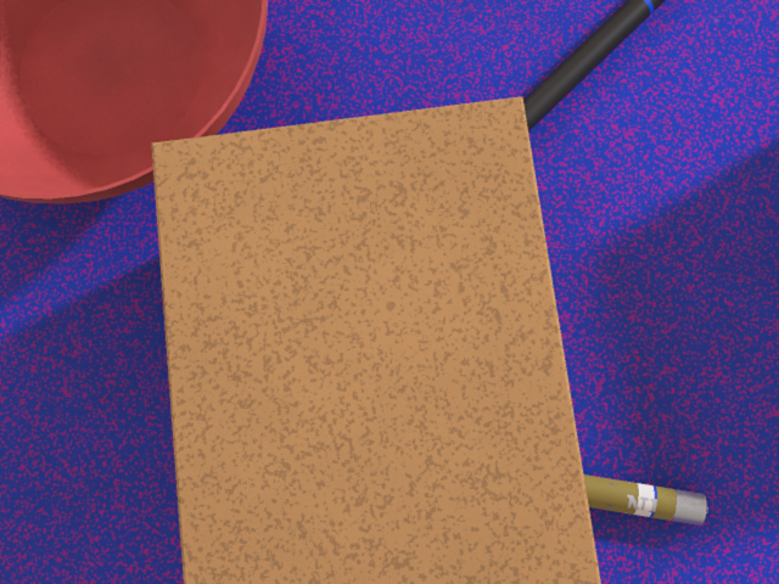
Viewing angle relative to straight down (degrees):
12
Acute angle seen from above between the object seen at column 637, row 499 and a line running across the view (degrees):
9
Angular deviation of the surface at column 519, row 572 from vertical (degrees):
90
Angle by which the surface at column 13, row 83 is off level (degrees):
42
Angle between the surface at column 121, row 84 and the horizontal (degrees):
0
